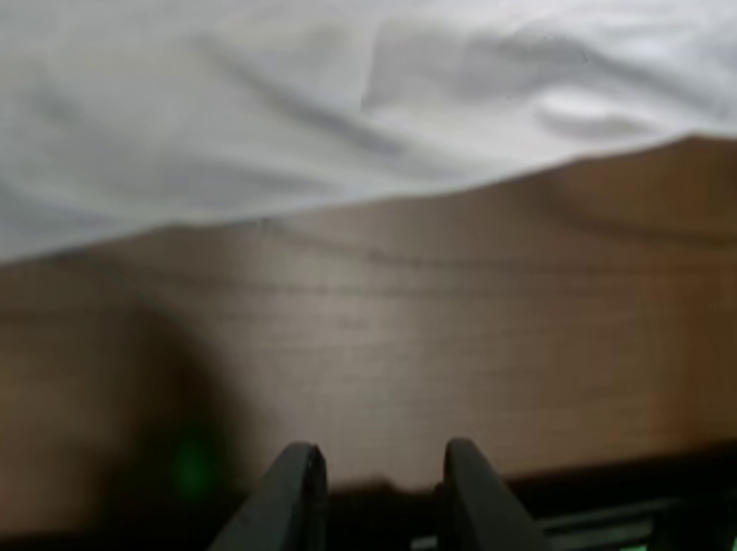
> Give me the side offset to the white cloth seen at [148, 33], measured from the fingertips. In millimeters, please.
62 millimetres left.
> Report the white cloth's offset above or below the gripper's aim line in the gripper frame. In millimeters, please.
34 millimetres up.
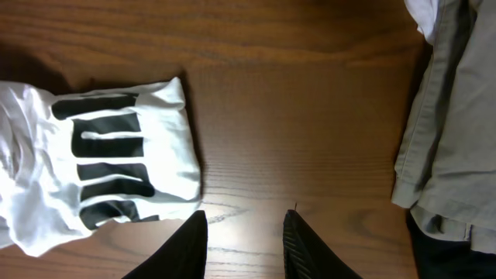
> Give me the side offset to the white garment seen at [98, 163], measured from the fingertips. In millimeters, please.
169 millimetres left.
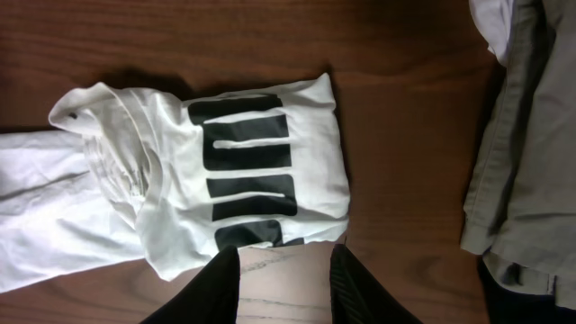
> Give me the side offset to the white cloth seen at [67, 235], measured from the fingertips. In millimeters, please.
240 millimetres left.
